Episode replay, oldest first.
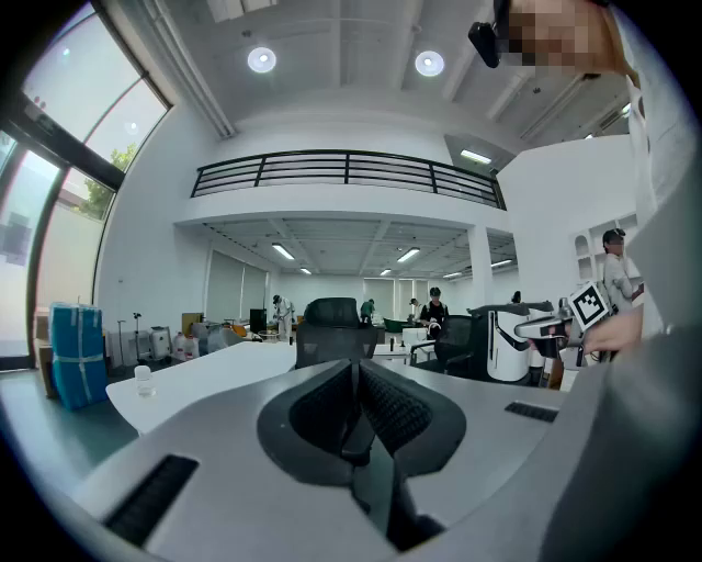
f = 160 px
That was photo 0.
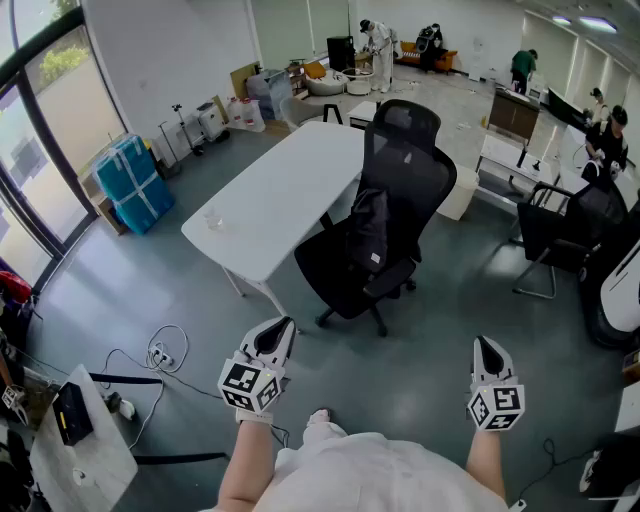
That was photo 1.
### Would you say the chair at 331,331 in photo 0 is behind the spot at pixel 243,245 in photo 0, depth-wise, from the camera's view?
No.

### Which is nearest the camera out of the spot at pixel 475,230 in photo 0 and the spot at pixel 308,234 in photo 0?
The spot at pixel 475,230 in photo 0.

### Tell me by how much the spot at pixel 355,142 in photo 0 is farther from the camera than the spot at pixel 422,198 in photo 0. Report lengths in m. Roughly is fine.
Roughly 0.4 m.

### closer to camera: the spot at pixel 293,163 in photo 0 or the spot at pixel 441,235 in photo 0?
The spot at pixel 293,163 in photo 0.

